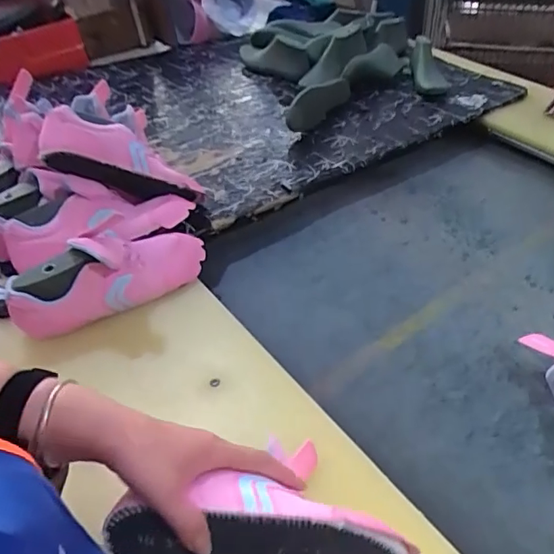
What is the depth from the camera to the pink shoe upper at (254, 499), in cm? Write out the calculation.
Opposite edges: (105, 543), (415, 545)
True size across the view ≈ 26.1 cm
Size in the image = √((415 − 105)² + (545 − 543)²) = 310 px
Focal length ≈ 510 px
Depth = focal length × true size / size in the image = 510 × 26.1 / 310 = 42.9 cm
